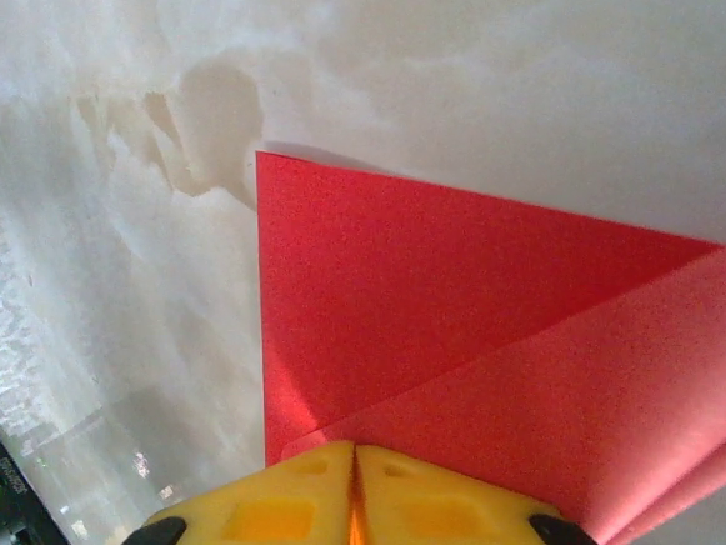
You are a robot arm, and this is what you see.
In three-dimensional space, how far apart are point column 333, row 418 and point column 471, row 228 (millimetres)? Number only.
49

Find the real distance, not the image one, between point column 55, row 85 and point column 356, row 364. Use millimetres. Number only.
120

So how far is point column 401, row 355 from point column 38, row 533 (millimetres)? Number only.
379

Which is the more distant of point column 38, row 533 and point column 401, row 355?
point column 38, row 533

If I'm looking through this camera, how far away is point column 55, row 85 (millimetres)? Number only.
137

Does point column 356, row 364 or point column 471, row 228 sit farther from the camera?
point column 356, row 364

